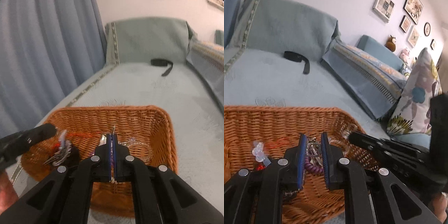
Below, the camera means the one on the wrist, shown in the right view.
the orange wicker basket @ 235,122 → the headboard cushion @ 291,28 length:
88 centimeters
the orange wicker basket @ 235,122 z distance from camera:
16 centimeters
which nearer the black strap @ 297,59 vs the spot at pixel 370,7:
the black strap @ 297,59
